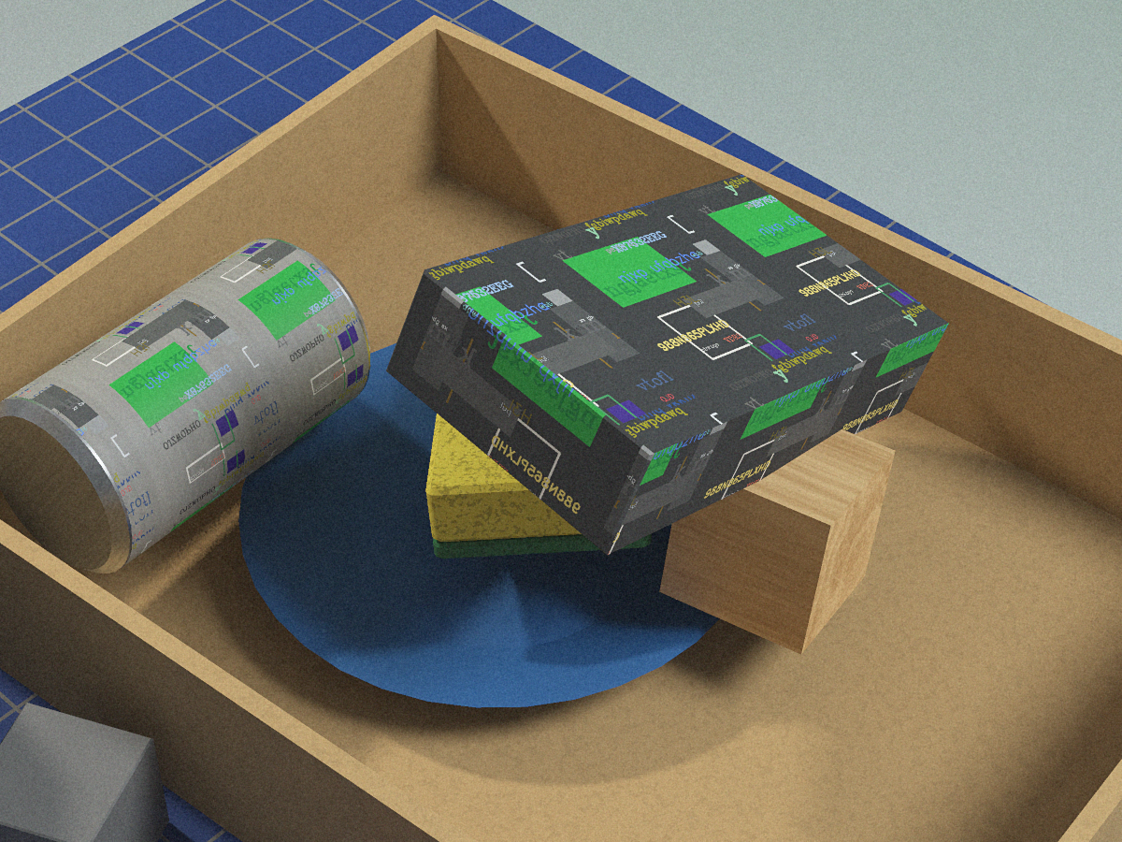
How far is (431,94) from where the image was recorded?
0.933 metres

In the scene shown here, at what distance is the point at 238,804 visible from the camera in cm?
71.4

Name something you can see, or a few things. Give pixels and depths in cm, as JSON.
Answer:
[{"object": "cube", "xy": [784, 543], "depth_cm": 72.4}, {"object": "box", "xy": [661, 354], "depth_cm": 69.2}]

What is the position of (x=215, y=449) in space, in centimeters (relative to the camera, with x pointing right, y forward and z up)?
(-11.2, 75.3, -0.9)

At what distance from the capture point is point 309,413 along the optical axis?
788mm

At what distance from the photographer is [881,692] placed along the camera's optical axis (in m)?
0.768

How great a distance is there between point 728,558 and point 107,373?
0.207 m

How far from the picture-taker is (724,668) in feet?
2.544

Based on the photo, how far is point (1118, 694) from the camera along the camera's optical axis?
0.768 meters

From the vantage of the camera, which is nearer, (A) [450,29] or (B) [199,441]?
(B) [199,441]

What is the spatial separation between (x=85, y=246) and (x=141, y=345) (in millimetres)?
196

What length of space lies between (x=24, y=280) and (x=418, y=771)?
295mm

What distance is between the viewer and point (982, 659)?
2.554 ft

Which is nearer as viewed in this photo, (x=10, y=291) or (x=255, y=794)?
(x=255, y=794)

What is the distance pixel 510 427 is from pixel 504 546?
0.290 feet

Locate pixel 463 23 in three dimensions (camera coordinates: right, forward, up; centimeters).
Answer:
(-4.4, 104.7, 18.0)

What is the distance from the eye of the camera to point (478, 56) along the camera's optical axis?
35.74 inches

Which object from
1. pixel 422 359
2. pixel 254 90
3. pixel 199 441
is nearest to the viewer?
pixel 422 359
